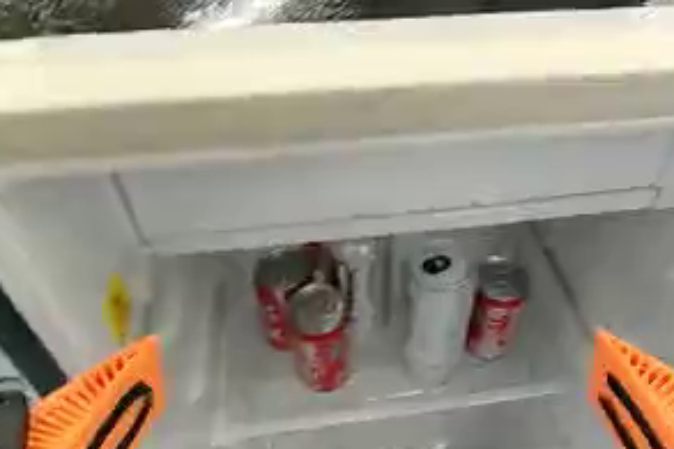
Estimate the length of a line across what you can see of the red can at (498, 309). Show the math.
Actual size ≈ 9.7 cm
Edges: (490, 357), (507, 262)
Apparent size = √((507 − 490)² + (357 − 262)²) = 97 px
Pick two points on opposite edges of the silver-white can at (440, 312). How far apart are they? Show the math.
Actual size ≈ 4.8 cm
Edges: (412, 311), (469, 314)
Apparent size = √((469 − 412)² + (314 − 311)²) = 57 px
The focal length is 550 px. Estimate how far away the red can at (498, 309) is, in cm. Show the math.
Distance from the camera = focal length × actual size / apparent size = 550 × 9.7 / 97 = 55.0 cm
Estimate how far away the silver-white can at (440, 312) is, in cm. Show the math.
Distance from the camera = focal length × actual size / apparent size = 550 × 4.8 / 57 = 46.3 cm
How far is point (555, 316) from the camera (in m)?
0.606
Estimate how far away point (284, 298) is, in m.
0.498
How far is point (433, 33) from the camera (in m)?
0.189
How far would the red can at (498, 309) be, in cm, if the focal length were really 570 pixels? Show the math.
Distance from the camera = focal length × actual size / apparent size = 570 × 9.7 / 97 = 57.0 cm
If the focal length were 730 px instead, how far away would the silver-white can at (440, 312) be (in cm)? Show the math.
Distance from the camera = focal length × actual size / apparent size = 730 × 4.8 / 57 = 61.5 cm
